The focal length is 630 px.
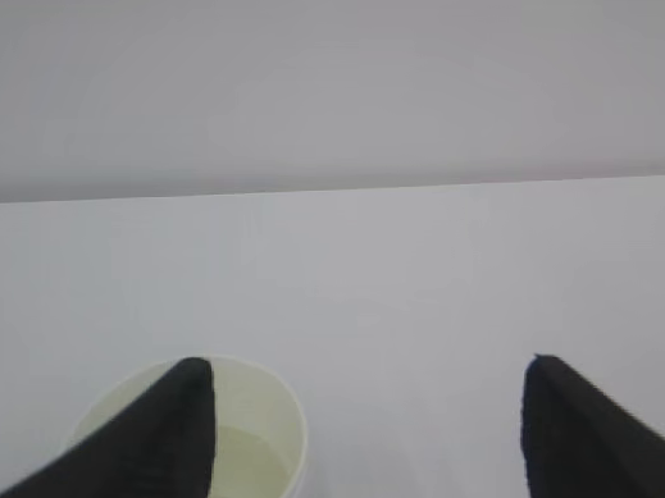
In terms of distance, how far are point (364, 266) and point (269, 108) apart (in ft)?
0.467

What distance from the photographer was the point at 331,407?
1.004 feet

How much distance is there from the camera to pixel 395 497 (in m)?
0.267

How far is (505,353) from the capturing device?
340mm

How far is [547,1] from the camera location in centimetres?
43.6

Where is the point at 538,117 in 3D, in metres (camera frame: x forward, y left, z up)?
(0.495, -0.164, 0.105)

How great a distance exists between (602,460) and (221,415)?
159 mm

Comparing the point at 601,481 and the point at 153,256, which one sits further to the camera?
the point at 153,256

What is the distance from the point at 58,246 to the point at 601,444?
38.9 centimetres

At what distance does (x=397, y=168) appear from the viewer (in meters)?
0.507

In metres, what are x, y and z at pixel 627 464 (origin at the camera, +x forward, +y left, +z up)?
(0.080, -0.038, -0.027)

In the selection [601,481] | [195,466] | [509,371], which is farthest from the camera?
[509,371]

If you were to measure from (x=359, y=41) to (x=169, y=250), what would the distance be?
192 millimetres

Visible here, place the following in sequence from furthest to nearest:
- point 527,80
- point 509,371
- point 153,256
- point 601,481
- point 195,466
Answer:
1. point 527,80
2. point 153,256
3. point 509,371
4. point 195,466
5. point 601,481

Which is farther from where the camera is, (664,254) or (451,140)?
(451,140)

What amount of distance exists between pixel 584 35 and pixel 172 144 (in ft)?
1.025

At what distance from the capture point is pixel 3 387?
1.026 feet

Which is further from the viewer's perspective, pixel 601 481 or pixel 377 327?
pixel 377 327

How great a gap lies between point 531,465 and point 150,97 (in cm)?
39.1

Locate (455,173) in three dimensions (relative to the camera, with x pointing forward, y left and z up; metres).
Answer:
(0.520, -0.102, 0.063)

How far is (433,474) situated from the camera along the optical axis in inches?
10.90

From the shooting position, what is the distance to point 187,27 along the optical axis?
41.4 cm

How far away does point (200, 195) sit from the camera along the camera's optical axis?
1.626 feet
